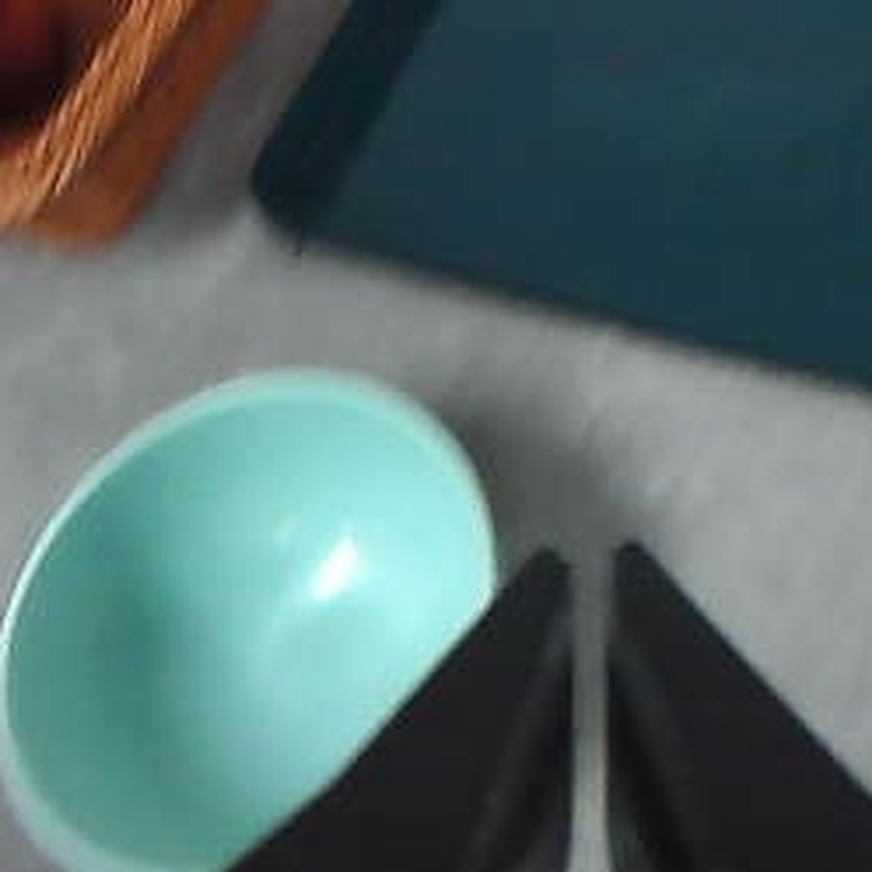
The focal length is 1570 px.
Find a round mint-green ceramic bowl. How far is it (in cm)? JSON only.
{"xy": [267, 565], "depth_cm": 40.3}
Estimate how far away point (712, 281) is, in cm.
42.6
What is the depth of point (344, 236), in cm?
47.1
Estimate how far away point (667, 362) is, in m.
0.421
